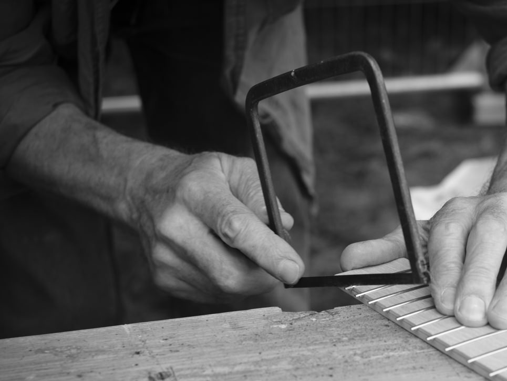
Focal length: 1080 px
> I need to know if the small hacksaw at pixel <387, 149> is closer than 490 millimeters to the camera. True or false?
false
> The spot at <468, 254> from the small hacksaw at pixel <387, 149>, distance?
144 millimeters
> How far from the spot at <417, 338> is the spot at <125, 351>?
219 millimeters
> what is distance of the spot at <417, 338> to the camera
814 millimeters
